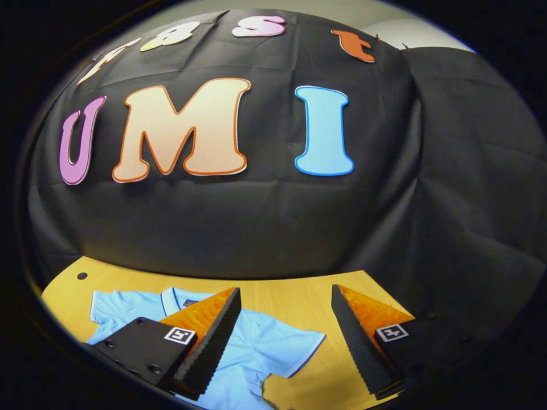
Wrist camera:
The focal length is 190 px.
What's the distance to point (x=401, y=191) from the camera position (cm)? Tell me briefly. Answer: Looks like 53.8 cm.
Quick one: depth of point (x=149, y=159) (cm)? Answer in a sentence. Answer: I'd say 35.5 cm.
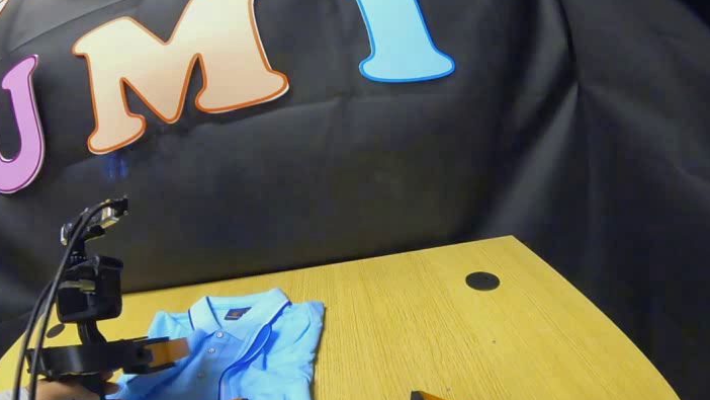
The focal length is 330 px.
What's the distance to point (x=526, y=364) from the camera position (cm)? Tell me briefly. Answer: Looks like 29.0 cm.
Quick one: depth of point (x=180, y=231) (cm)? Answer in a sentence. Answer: I'd say 52.1 cm.
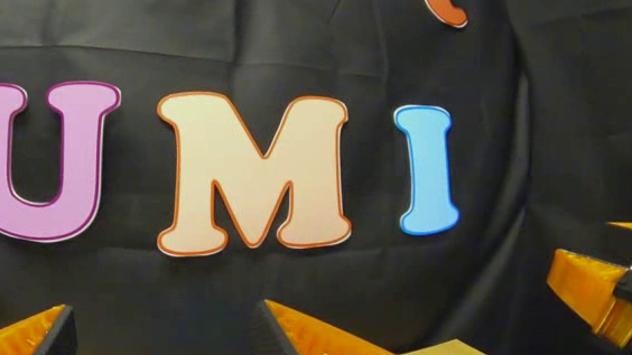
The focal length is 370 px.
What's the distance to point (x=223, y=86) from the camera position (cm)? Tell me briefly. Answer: Looks like 58.0 cm.
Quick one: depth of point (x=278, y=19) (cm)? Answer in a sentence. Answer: I'd say 63.6 cm.
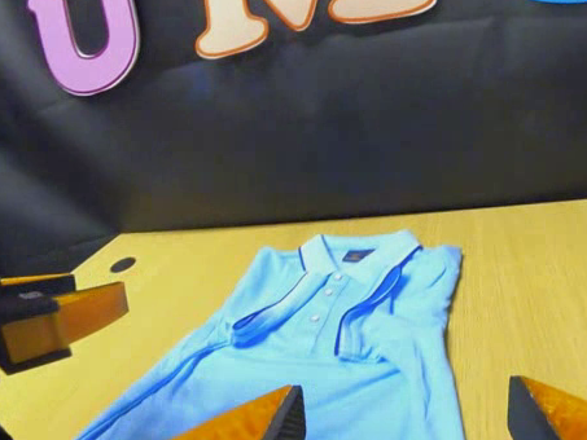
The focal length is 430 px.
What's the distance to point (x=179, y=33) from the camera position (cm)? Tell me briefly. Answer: Looks like 57.5 cm.
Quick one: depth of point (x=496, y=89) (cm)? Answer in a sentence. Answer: I'd say 50.1 cm.
